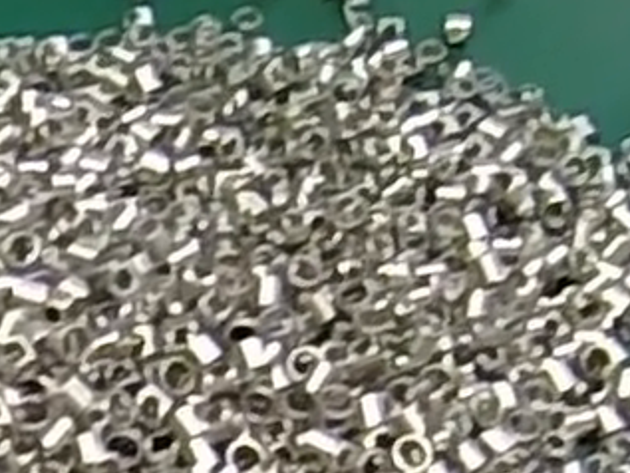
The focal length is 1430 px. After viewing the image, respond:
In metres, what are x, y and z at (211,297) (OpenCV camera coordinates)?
(-0.028, 0.016, 0.392)

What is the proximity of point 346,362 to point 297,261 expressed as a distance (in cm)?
3.6

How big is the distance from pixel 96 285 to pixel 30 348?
29 millimetres

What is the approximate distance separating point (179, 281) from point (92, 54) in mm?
122

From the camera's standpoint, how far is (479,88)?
0.470 meters

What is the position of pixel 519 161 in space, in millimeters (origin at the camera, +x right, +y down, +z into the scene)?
(64, -23, 445)

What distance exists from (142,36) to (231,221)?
107mm

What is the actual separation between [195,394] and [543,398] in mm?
94

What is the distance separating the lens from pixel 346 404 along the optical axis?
1.230ft

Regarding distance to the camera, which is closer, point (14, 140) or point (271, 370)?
point (271, 370)

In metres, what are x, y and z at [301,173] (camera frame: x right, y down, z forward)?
(-0.004, -0.019, 0.431)

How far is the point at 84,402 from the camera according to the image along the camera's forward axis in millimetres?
364

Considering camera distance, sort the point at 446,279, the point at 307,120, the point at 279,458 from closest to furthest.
the point at 279,458 → the point at 446,279 → the point at 307,120

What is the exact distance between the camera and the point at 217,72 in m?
0.474

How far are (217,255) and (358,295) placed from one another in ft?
0.136

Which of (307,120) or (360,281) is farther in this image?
(307,120)

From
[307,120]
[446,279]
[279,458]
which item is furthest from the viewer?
[307,120]

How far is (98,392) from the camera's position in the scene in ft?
1.201

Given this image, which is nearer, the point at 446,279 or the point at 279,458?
the point at 279,458

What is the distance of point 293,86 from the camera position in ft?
1.519

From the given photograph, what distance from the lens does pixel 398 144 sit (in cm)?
43.9

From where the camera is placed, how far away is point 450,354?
390 mm

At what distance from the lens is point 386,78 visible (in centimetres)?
47.4
